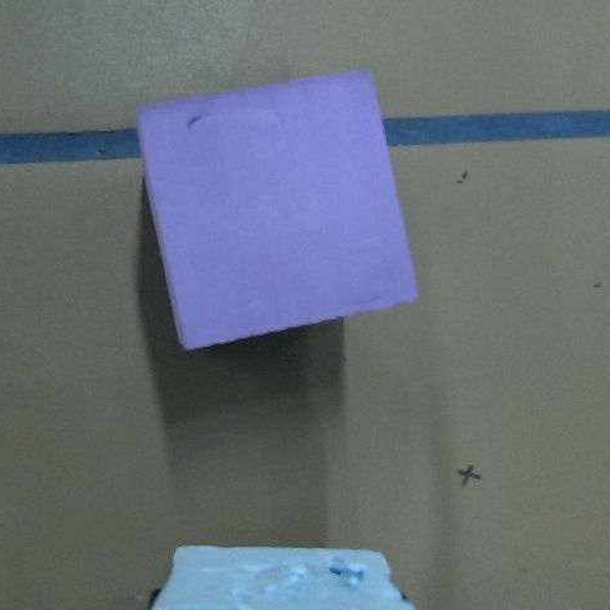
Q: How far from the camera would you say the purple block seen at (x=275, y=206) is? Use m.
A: Roughly 0.144 m.
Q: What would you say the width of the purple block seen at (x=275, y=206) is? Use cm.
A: About 6.0 cm across.
